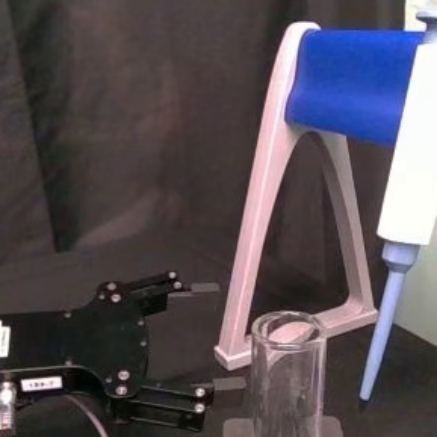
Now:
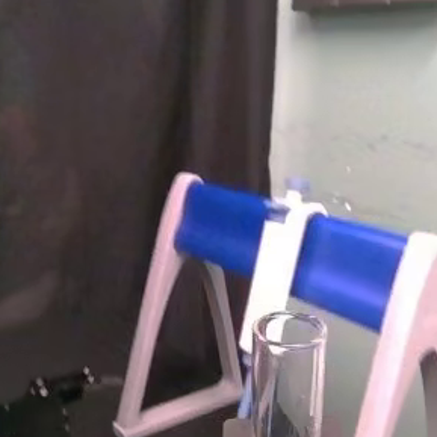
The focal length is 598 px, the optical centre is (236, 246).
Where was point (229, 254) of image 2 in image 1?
[359, 118]
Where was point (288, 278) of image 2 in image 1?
out of view
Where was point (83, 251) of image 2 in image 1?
[185, 157]
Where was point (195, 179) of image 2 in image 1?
[311, 26]
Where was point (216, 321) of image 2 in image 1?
[342, 226]
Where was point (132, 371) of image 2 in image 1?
[235, 283]
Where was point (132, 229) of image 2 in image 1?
[239, 130]
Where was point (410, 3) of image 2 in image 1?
out of view
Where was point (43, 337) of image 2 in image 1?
[141, 253]
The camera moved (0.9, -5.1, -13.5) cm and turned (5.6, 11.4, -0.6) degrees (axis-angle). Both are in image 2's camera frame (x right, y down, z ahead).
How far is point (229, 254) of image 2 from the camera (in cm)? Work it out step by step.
Same point in image 1: (359, 118)
Lens distortion: small
Without the rotation = (359, 118) rotated by (-5.6, -11.4, 0.6) degrees = (238, 181)
Parallax in y = 181 − 254 = -73 px
Pixels from centre = 181 − 246 = -65 px
Depth = (focal length × move down − pixels from centre × move ahead) / parallax = (598 × (-5.1) − (-65) × (-13.5)) / (-73) = (-3049.8 − 877.5) / (-73) = -3927.3 / (-73) = 53.8 cm
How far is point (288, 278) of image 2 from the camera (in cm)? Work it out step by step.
Same point in image 1: out of view, so can't triangulate
Estimated depth ≈ 45.9 cm
